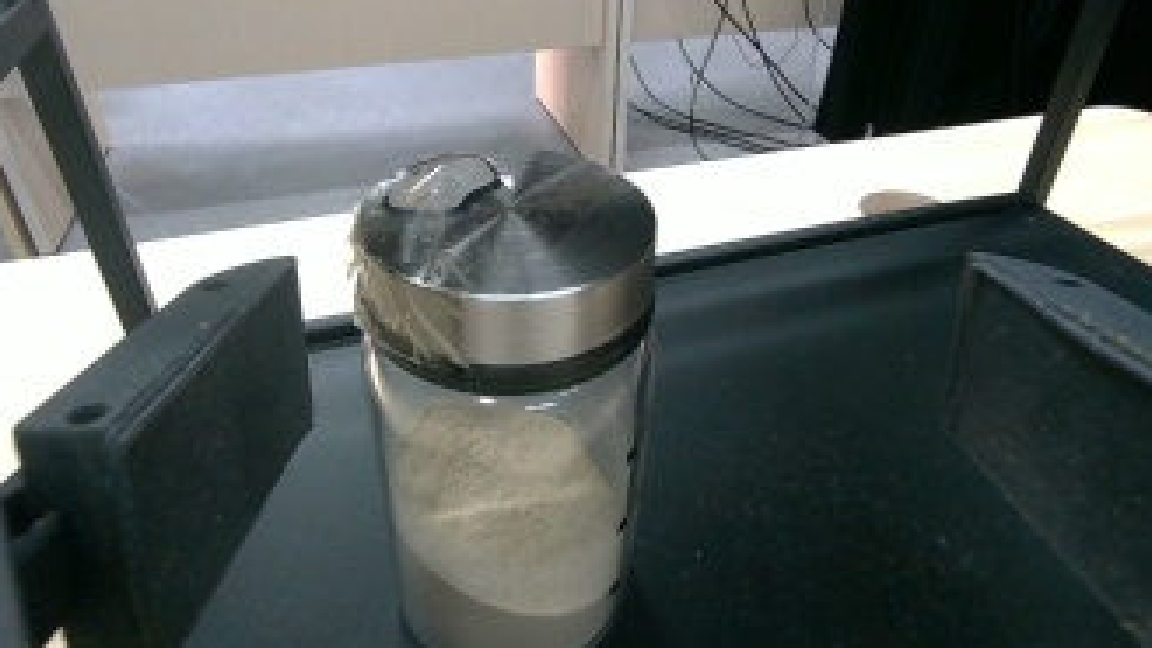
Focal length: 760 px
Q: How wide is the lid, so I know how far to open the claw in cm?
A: roughly 5.0 centimetres
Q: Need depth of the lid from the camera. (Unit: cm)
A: roughly 12.5 centimetres
